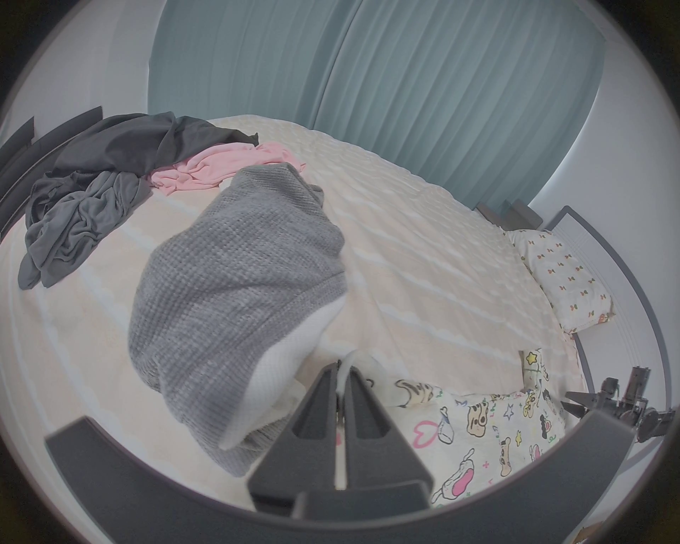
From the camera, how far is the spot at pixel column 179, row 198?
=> around 8.3 inches
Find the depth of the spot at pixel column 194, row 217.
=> around 7.8 inches
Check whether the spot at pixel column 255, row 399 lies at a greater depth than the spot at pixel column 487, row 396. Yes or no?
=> no
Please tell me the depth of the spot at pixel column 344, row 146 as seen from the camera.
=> around 28.5 inches
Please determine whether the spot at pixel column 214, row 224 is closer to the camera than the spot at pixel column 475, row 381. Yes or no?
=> yes
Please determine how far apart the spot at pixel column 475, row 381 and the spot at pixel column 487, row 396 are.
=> around 1.2 inches
